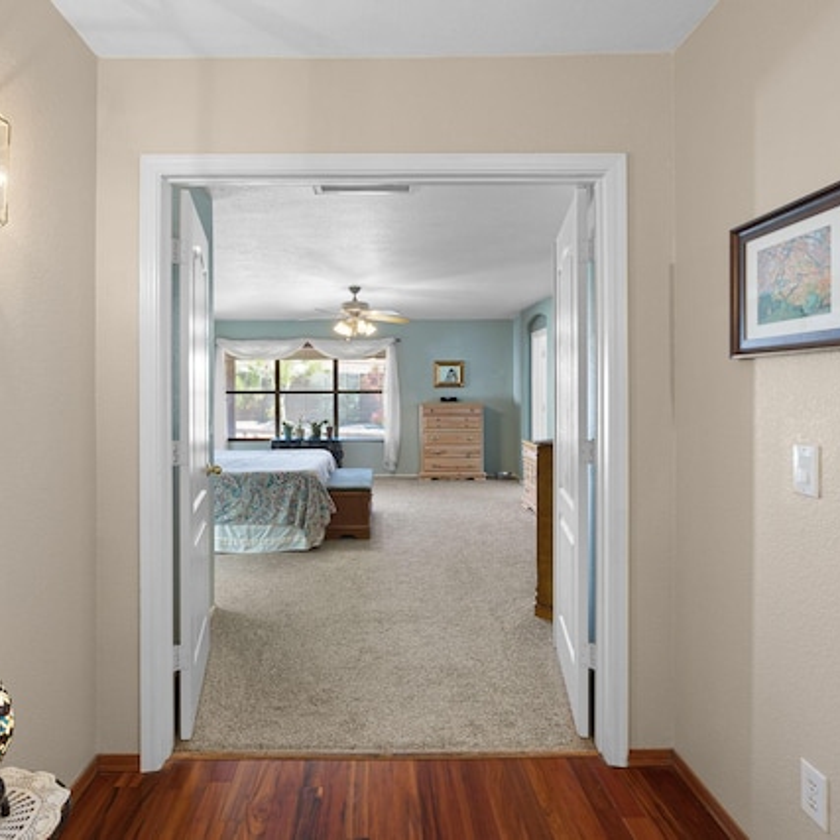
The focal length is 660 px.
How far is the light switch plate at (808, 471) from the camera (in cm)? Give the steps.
Edge pixels: (805, 444), (806, 497)
Physical span ≈ 12.8 cm
Span in the image = √((806 − 805)² + (497 − 444)²) = 53 px
Depth = focal length × physical span / span in the image = 660 × 12.8 / 53 = 159.4 cm
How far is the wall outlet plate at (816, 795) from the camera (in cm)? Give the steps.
Edge pixels: (802, 758), (827, 832)
Physical span ≈ 18.2 cm
Span in the image = √((827 − 802)² + (832 − 758)²) = 78 px
Depth = focal length × physical span / span in the image = 660 × 18.2 / 78 = 154.0 cm
